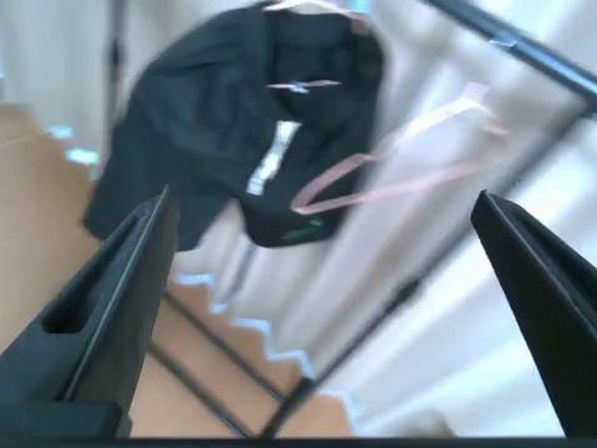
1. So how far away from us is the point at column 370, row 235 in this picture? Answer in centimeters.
About 94.5 centimeters
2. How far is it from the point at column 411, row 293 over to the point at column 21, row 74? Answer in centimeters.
About 170.4 centimeters
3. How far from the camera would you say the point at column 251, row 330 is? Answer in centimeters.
About 142.8 centimeters
